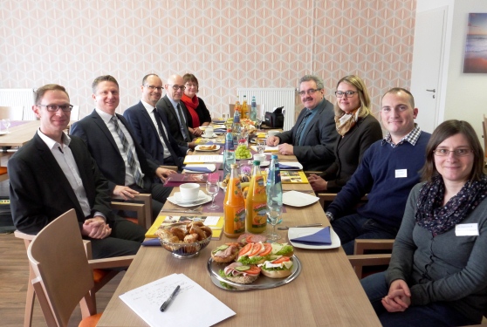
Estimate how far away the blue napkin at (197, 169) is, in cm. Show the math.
Endpoints: (183, 168), (215, 169)
Actual size ≈ 19.6 cm
Size in pixels = √((215 - 183)² + (169 - 168)²) = 32 px
Focal length ≈ 430 px
Distance = focal length × actual size / size in pixels = 430 × 19.6 / 32 = 263.4 cm
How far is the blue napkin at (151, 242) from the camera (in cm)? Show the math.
Endpoints: (141, 243), (160, 243)
Actual size ≈ 6.8 cm
Size in pixels = 160 - 141 = 19 px
Distance = focal length × actual size / size in pixels = 430 × 6.8 / 19 = 153.9 cm
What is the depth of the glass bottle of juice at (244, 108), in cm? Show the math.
Endpoints: (244, 95), (244, 118)
Actual size ≈ 26.4 cm
Size in pixels = 118 - 95 = 23 px
Distance = focal length × actual size / size in pixels = 430 × 26.4 / 23 = 493.6 cm
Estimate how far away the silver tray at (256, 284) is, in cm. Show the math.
Endpoints: (208, 272), (301, 269)
Actual size ≈ 27.6 cm
Size in pixels = √((301 - 208)² + (272 - 269)²) = 93 px
Distance = focal length × actual size / size in pixels = 430 × 27.6 / 93 = 127.6 cm
